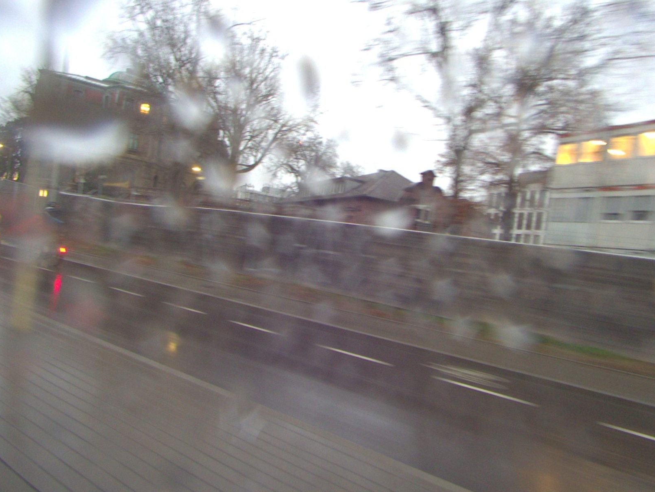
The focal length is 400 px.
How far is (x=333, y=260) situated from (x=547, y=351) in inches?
241

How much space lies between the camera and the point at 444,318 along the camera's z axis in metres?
10.4

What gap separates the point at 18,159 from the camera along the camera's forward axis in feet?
145

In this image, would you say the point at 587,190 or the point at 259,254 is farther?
the point at 587,190

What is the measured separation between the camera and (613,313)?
8.66 meters

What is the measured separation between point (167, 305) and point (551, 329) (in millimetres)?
8485

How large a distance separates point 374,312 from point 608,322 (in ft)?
17.1

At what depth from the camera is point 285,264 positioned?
42.9ft

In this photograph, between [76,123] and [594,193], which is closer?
[594,193]

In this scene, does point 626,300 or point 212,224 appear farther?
point 212,224

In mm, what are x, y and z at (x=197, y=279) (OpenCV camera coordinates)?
(-4070, 998, 12656)

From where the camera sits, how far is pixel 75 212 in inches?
767

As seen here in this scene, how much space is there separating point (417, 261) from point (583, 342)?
4157 millimetres

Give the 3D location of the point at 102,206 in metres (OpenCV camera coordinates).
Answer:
(-10.27, -1.71, 18.52)

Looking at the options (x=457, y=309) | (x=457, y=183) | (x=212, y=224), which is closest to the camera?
(x=457, y=309)

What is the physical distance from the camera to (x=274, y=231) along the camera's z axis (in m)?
13.4

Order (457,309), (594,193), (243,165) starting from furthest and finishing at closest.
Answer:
1. (243,165)
2. (594,193)
3. (457,309)

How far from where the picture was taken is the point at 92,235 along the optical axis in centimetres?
1892

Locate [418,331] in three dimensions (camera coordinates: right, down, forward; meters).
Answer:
(1.98, 1.78, 8.75)

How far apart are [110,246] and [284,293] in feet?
35.0

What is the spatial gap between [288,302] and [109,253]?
1016 cm

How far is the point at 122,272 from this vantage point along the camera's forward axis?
12.2 metres

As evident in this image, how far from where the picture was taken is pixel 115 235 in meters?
17.8
